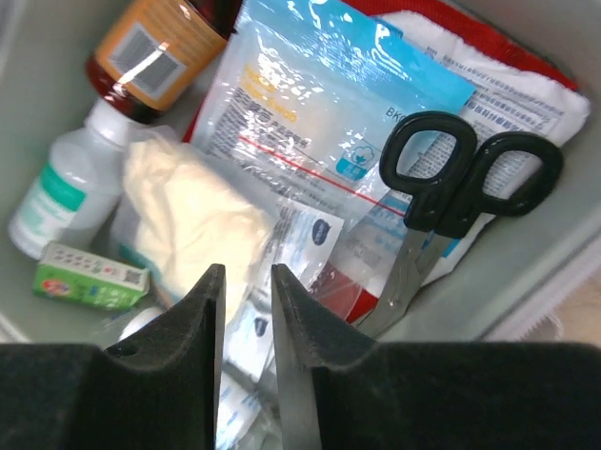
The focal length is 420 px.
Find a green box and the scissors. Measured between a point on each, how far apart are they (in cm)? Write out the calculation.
Green box: pixel (77, 278), depth ≈ 21.8 cm
Scissors: pixel (450, 202), depth ≈ 16.0 cm
Difference across the image ≈ 17.3 cm
Depth difference = 21.8 - 16.0 = 5.8 cm
Straight-line distance = √(difference across the image² + depth difference²) = √(17.3² + 5.8²) = 18.2 cm
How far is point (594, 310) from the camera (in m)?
0.196
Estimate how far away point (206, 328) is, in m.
0.092
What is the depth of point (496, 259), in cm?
15.5
